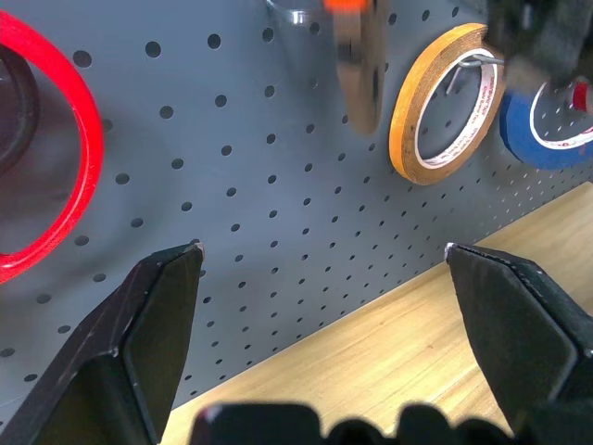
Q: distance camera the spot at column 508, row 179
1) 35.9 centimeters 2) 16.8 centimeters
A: 1) 35.9 centimeters
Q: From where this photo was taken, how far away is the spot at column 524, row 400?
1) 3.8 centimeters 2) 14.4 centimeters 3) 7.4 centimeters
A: 3) 7.4 centimeters
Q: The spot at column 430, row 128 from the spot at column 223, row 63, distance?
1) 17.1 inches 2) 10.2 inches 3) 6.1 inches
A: 3) 6.1 inches
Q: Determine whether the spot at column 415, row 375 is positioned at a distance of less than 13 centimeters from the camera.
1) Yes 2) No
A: 2) No
